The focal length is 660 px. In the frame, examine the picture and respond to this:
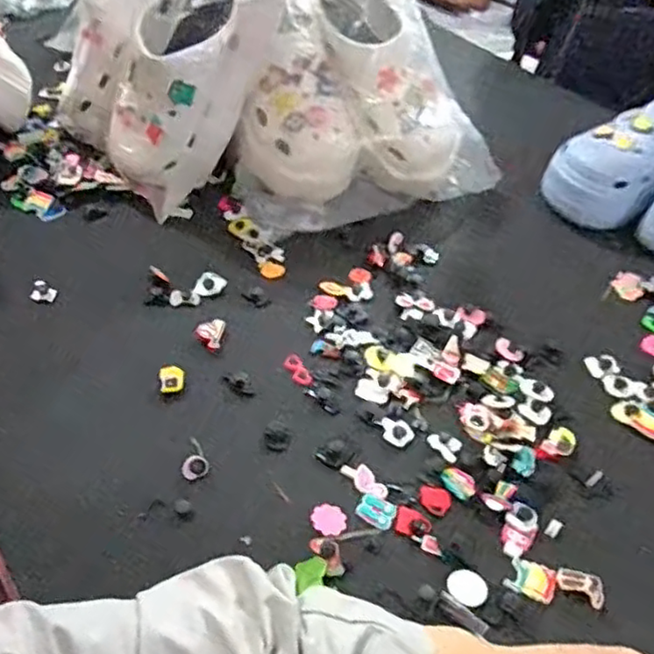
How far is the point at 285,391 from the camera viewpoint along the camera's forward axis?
1.830ft

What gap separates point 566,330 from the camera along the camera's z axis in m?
0.683

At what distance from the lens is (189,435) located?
19.75 inches

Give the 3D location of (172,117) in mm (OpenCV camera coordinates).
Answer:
(-158, -206, 668)

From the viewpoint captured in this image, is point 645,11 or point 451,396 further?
point 645,11

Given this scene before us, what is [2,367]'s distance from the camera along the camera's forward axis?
1.869 feet

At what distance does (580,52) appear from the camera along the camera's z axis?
1.213 metres

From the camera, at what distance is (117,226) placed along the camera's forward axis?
2.270ft

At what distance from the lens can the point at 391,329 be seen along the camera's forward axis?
2.072ft

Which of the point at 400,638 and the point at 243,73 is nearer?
the point at 400,638

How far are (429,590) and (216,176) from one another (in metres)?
0.516

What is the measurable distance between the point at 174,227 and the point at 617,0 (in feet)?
2.766

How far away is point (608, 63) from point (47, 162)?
919 mm

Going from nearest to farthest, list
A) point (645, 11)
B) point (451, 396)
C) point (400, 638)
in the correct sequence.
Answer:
point (400, 638)
point (451, 396)
point (645, 11)

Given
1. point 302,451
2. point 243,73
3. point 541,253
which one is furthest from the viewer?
point 541,253

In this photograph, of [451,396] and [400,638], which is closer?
[400,638]

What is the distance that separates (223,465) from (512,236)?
45.8 cm

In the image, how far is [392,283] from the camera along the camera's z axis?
69.0 cm

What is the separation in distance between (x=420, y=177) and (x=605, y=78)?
59.1 cm

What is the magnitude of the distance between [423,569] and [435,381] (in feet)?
0.602

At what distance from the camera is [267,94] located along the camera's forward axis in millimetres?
724

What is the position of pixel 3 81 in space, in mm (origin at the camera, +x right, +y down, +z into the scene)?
(-369, -276, 730)

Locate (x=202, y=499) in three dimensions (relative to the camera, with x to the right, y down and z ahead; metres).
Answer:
(-0.093, 0.128, 0.467)
